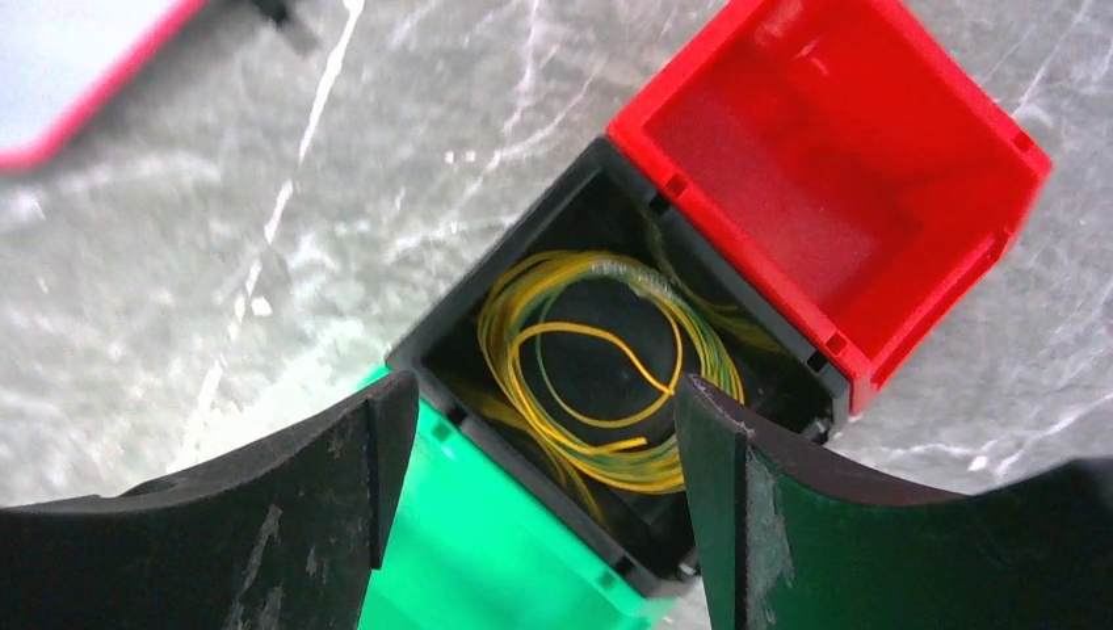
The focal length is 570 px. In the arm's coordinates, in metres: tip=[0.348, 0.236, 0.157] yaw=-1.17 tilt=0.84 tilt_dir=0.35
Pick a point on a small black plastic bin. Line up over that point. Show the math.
Small black plastic bin: pixel (507, 263)
Spot straight below the gripper: (540, 340)
Gap right in the picture: about -0.012 m
Gap up in the picture: about 0.035 m
Picture right, in the arm's axes = (cos(yaw), sin(yaw)) = (cos(-1.17), sin(-1.17)) = (0.390, -0.921)
Picture up, in the arm's axes = (-sin(yaw), cos(yaw)) = (0.921, 0.390)
Move = gap right * picture right + gap up * picture up = -0.012 * (0.390, -0.921) + 0.035 * (0.921, 0.390) = (0.028, 0.025) m
Goal = tip + move = (0.348, 0.236) + (0.028, 0.025) = (0.376, 0.261) m
Distance to move = sqrt(0.028^2 + 0.025^2) = 0.038 m
Lined up to begin with (within 0.02 m)? 0.038 >= 0.02, so no
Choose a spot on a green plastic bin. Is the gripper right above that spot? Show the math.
Green plastic bin: pixel (499, 538)
Spot straight below the gripper: (540, 340)
Gap right in the picture: about -0.021 m
Gap up in the picture: about -0.106 m
Picture right, in the arm's axes = (cos(yaw), sin(yaw)) = (cos(-1.17), sin(-1.17)) = (0.390, -0.921)
Picture up, in the arm's axes = (-sin(yaw), cos(yaw)) = (0.921, 0.390)
Move = gap right * picture right + gap up * picture up = -0.021 * (0.390, -0.921) + (-0.106) * (0.921, 0.390) = (-0.106, -0.022) m
Goal = tip + move = (0.348, 0.236) + (-0.106, -0.022) = (0.242, 0.214) m
Distance to move = sqrt((-0.106)^2 + (-0.022)^2) = 0.108 m
Lined up (within 0.02 m)? 0.108 >= 0.02, so no
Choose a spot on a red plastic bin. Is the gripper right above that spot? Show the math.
Red plastic bin: pixel (840, 145)
Spot straight below the gripper: (540, 340)
Gap right in the picture: about 0.157 m
Gap up in the picture: about 0.102 m
Picture right, in the arm's axes = (cos(yaw), sin(yaw)) = (cos(-1.17), sin(-1.17)) = (0.390, -0.921)
Picture up, in the arm's axes = (-sin(yaw), cos(yaw)) = (0.921, 0.390)
Move = gap right * picture right + gap up * picture up = 0.157 * (0.390, -0.921) + 0.102 * (0.921, 0.390) = (0.155, -0.105) m
Goal = tip + move = (0.348, 0.236) + (0.155, -0.105) = (0.503, 0.131) m
Distance to move = sqrt(0.155^2 + (-0.105)^2) = 0.187 m
Lined up (within 0.02 m)? 0.187 >= 0.02, so no
